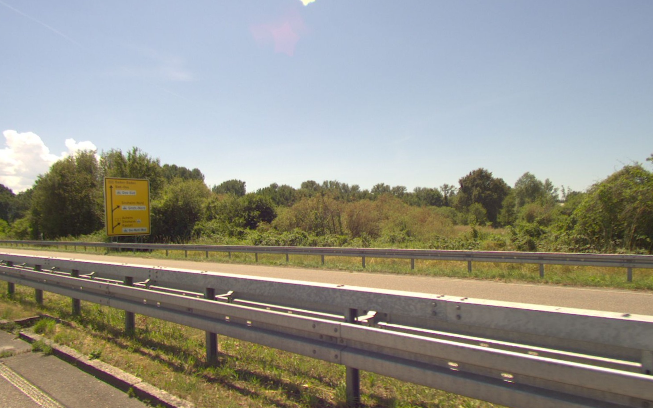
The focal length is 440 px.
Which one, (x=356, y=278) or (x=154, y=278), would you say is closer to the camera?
(x=356, y=278)

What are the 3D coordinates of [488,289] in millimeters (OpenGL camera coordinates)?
(4016, -2061, -10972)

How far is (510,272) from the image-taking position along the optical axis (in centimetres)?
1352

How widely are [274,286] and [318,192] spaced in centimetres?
1937

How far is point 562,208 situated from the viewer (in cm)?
5725

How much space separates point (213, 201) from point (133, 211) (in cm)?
1182

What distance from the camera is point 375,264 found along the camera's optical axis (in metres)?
17.5

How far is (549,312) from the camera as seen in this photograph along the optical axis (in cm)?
771

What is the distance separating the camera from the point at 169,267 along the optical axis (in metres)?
21.1

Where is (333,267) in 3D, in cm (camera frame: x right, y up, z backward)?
(25, -242, -1733)

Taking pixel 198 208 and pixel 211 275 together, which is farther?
pixel 198 208

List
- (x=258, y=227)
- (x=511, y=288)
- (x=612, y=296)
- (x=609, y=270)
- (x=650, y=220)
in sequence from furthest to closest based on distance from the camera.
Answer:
(x=258, y=227) → (x=650, y=220) → (x=609, y=270) → (x=511, y=288) → (x=612, y=296)

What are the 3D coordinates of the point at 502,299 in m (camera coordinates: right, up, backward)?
(3.68, -1.96, -9.25)

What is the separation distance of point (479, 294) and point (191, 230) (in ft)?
93.4

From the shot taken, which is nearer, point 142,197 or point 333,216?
point 333,216

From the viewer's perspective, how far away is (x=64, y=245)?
1684 inches

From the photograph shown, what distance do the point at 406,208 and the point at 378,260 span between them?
27879 mm

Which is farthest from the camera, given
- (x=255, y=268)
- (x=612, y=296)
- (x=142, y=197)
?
(x=142, y=197)

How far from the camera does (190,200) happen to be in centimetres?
3480

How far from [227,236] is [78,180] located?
26.0 meters

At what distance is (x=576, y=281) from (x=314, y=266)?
909 centimetres

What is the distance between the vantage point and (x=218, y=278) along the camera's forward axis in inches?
589

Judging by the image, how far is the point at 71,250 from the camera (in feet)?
112
